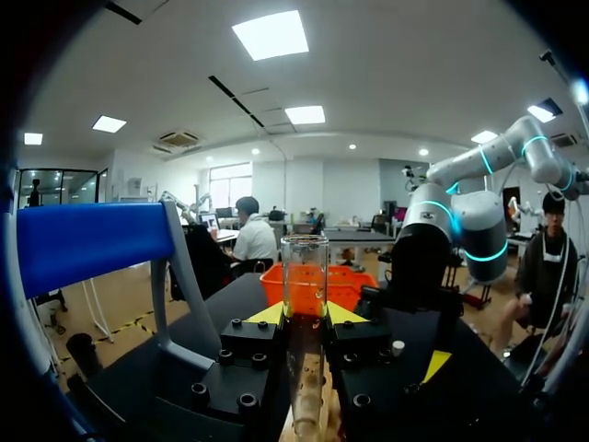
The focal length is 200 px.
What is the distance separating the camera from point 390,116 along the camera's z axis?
2663 mm

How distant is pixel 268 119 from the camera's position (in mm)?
2967

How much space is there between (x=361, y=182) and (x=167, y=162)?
5338 millimetres

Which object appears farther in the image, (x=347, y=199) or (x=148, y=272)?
(x=347, y=199)

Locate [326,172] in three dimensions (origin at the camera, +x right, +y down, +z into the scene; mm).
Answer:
(595, -1567, 5108)

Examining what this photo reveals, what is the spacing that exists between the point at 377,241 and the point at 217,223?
1832 mm

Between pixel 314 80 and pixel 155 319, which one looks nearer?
pixel 155 319

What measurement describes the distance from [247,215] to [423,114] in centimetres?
310.9

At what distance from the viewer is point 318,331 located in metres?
0.09

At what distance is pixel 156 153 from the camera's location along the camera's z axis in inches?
140.02

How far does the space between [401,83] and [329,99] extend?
109.1 centimetres

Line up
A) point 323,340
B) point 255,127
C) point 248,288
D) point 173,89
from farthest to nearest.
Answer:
point 255,127
point 173,89
point 248,288
point 323,340

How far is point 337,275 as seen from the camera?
56.6 centimetres

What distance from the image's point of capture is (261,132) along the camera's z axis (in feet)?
11.57

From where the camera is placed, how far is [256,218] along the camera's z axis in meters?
1.81

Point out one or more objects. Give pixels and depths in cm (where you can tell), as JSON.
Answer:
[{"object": "small stopper", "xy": [396, 346], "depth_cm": 27.5}, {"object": "clear test tube", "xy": [304, 286]}, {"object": "orange bin", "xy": [277, 283], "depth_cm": 43.9}]

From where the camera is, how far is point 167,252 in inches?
7.61

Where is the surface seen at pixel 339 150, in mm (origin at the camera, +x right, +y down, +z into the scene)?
(864, -1985, 4514)
